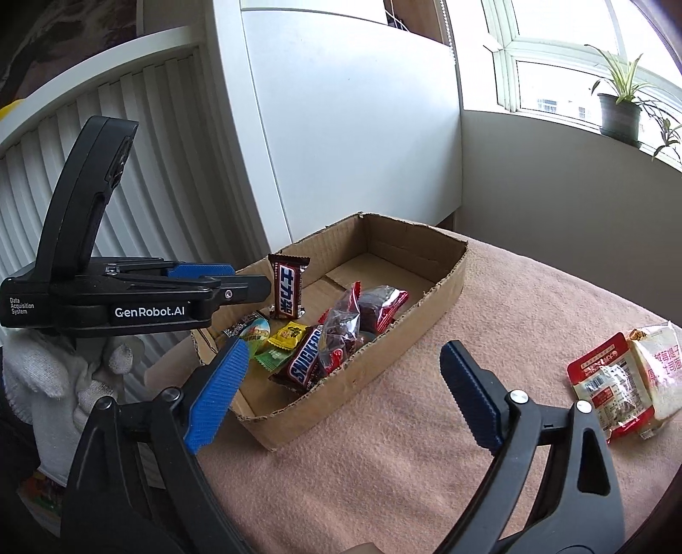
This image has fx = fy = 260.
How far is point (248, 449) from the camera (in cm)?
16.0
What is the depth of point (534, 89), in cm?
83.7
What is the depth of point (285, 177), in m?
0.328
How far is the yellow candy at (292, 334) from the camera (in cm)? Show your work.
Physical span: about 3.2 cm
Opposite edges: (276, 347), (304, 325)
Span in pixels = sqrt((304 - 276)^2 + (347 - 325)^2) = 36 px
Distance = focal length * physical span / span in pixels = 260 * 3.2 / 36 = 23.1 cm
